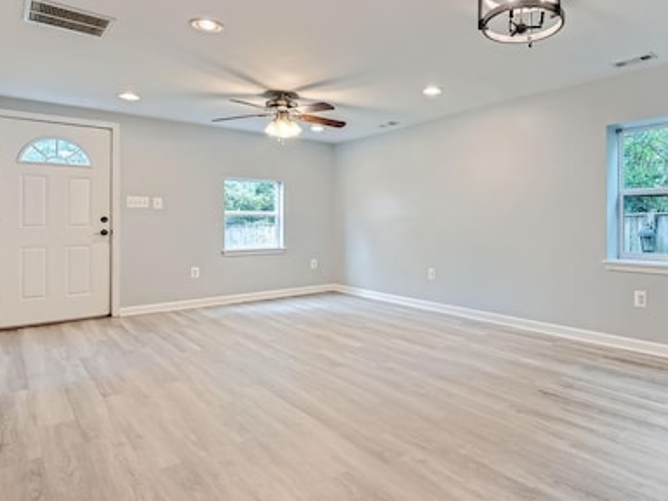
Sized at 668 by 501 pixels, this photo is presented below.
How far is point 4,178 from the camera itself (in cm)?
525

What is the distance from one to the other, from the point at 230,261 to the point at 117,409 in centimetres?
353

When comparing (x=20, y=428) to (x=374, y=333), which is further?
(x=374, y=333)

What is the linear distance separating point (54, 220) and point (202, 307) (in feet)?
5.87

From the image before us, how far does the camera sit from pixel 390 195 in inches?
242

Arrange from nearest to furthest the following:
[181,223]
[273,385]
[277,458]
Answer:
[277,458] → [273,385] → [181,223]

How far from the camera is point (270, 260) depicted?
682cm

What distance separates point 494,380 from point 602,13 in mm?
2415

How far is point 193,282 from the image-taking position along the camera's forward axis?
6285mm

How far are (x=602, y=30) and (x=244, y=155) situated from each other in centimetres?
477

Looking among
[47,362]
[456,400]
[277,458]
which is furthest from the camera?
[47,362]

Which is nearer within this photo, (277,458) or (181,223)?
(277,458)

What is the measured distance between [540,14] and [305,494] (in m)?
2.60

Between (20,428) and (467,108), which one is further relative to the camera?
(467,108)

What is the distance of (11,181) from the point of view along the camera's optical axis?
17.3 ft

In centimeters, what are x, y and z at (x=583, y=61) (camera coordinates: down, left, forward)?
(-145, -191, 322)

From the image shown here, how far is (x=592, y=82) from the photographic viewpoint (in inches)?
144

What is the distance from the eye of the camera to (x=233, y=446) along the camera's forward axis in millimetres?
2520

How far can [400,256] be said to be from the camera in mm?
6045

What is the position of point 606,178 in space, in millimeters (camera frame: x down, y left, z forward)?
(-614, -2332, 3630)

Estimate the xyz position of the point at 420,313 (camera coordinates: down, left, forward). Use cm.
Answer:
(72, -103, 538)

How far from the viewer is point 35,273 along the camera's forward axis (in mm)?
5475

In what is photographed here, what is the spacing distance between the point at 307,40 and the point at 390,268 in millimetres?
3617
